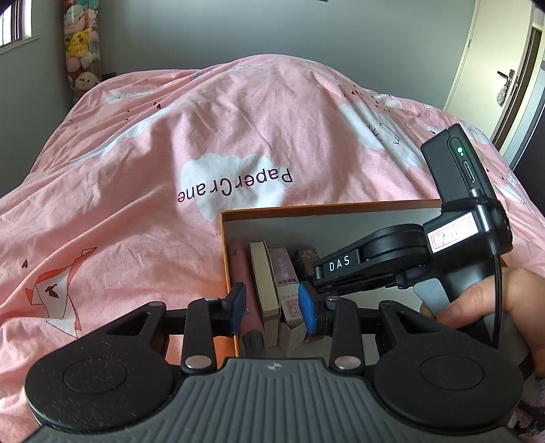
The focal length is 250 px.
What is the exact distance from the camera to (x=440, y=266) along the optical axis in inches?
5.23

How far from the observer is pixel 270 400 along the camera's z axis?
1.82 inches

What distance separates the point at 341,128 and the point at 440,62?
2.268 m

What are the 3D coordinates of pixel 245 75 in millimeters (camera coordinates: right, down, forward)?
(-62, -327, 471)

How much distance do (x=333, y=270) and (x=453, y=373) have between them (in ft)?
0.403

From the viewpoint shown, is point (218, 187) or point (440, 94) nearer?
point (218, 187)

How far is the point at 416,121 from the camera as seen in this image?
0.809 m

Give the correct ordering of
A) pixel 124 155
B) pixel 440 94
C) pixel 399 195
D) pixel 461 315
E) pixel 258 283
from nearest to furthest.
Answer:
pixel 461 315 < pixel 258 283 < pixel 124 155 < pixel 399 195 < pixel 440 94

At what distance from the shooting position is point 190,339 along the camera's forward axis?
70 millimetres

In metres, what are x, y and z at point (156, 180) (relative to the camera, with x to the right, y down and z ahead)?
(-0.176, -0.072, 0.348)

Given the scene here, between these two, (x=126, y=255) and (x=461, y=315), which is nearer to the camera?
(x=461, y=315)

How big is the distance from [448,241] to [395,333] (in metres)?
0.082

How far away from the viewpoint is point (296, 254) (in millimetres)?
282

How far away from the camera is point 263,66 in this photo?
1.711 feet

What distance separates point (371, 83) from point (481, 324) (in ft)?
7.198

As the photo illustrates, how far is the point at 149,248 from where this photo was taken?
0.283m

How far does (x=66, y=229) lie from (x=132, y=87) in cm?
61.1

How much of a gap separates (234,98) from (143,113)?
9.44 inches

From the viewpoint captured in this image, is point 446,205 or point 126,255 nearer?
point 446,205

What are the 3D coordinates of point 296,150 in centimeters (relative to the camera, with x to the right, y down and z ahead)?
(3.5, -12.3, 39.0)

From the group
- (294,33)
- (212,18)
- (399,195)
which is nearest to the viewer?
(399,195)

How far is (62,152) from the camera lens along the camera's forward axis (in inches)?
15.72

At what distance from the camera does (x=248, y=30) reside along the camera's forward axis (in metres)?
1.363
